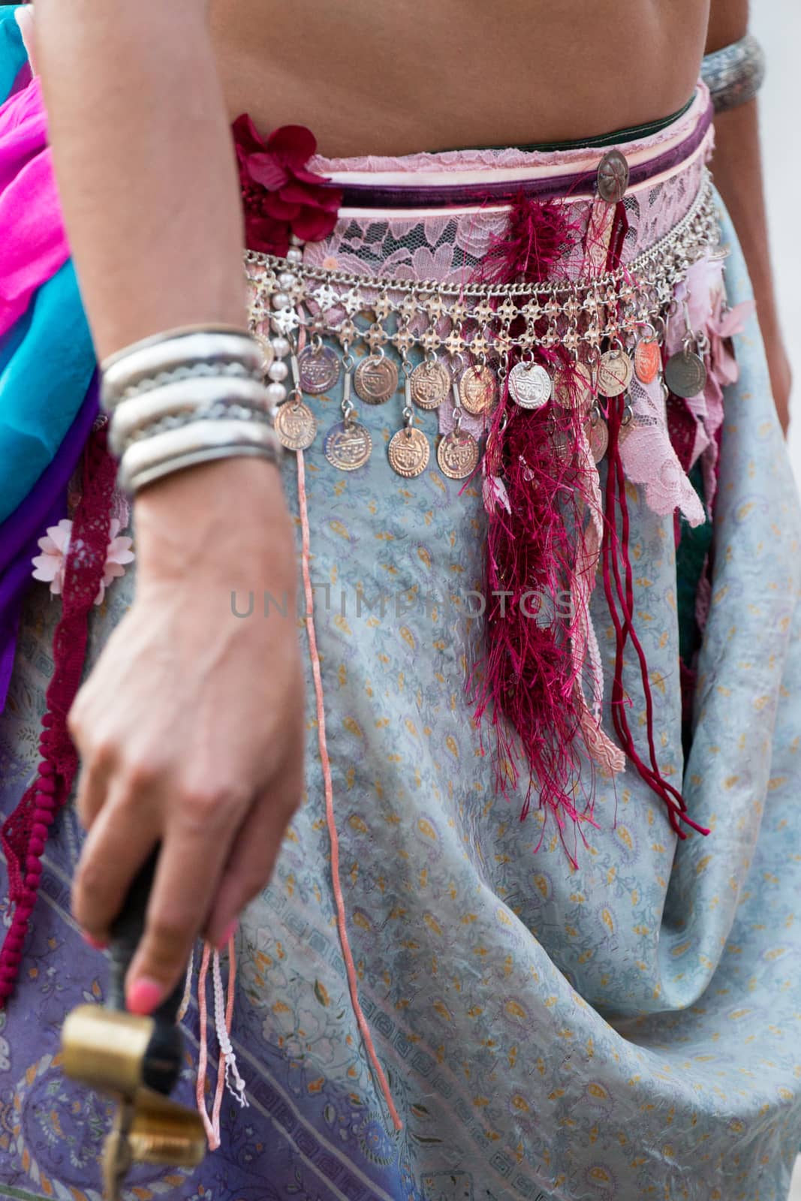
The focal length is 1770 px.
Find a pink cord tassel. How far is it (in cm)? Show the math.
Pixel: (330, 816)
Opposite edges: (302, 450), (398, 1128)
Apparent span = sqrt((398 - 302)^2 + (1128 - 450)^2) = 685 px
True span: about 31.6 cm
Depth = focal length * true span / apparent span = 1770 * 31.6 / 685 = 81.7 cm
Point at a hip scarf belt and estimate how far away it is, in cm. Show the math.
Pixel: (522, 392)
Opposite edges: (474, 152), (588, 818)
Apparent span = sqrt((588 - 474)^2 + (818 - 152)^2) = 676 px
True span: about 33.9 cm
Depth = focal length * true span / apparent span = 1770 * 33.9 / 676 = 88.8 cm
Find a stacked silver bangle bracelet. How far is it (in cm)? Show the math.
Pixel: (188, 404)
Opposite edges: (109, 428), (282, 387)
Apparent span = sqrt((282 - 109)^2 + (428 - 387)^2) = 178 px
True span: about 6.1 cm
Depth = focal length * true span / apparent span = 1770 * 6.1 / 178 = 60.7 cm
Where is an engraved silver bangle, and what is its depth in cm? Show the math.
Pixel: (180, 404)
Opposite edges: (110, 422), (262, 383)
Apparent span = sqrt((262 - 110)^2 + (422 - 383)^2) = 157 px
True span: about 5.3 cm
Depth = focal length * true span / apparent span = 1770 * 5.3 / 157 = 59.8 cm
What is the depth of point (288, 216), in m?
0.804
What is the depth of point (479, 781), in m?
0.901
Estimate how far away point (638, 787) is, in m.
1.000
